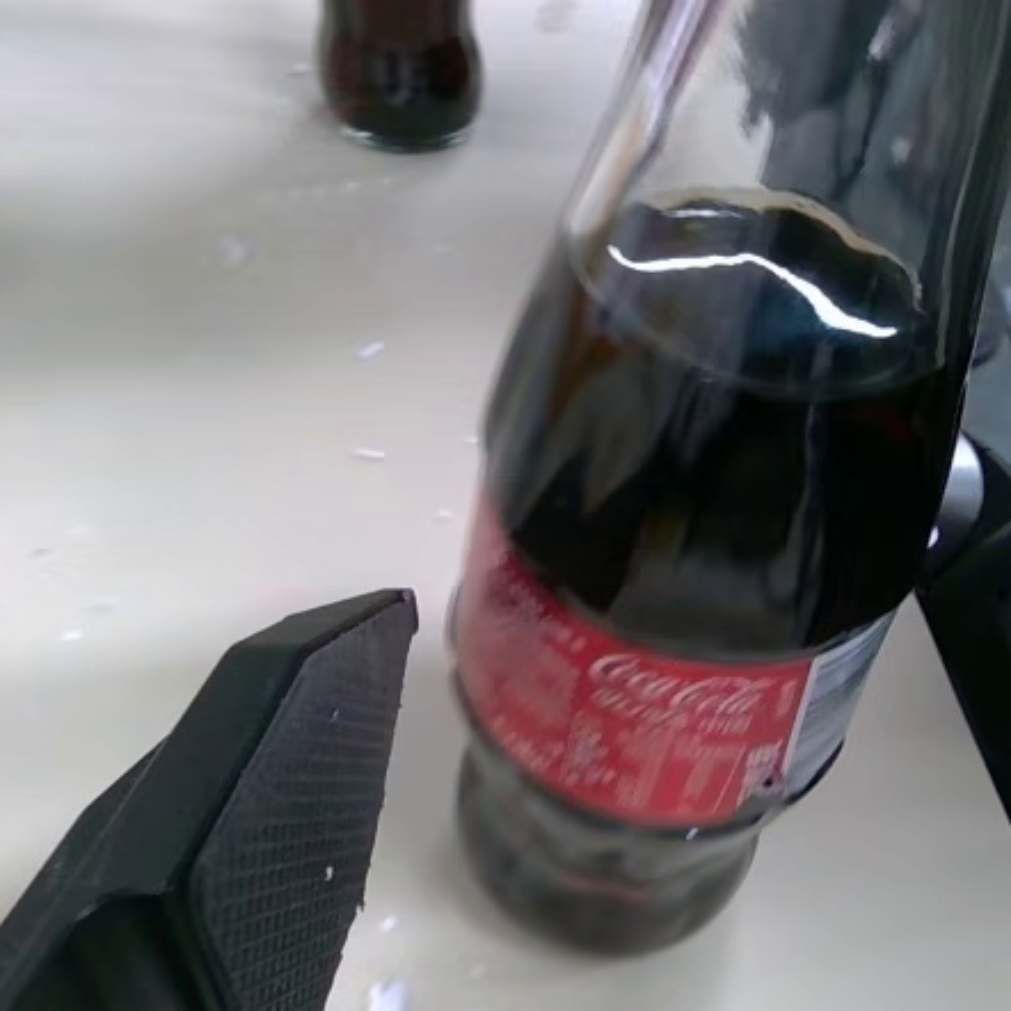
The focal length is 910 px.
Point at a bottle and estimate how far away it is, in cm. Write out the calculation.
Position in the image: (399, 58)
Edges: (321, 75), (481, 75)
Apparent span = 481 − 321 = 160 px
Physical span ≈ 5.4 cm
Depth = focal length × physical span / apparent span = 910 × 5.4 / 160 = 30.7 cm
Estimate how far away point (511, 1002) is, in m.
0.16
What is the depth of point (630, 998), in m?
0.17
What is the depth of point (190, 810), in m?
0.06
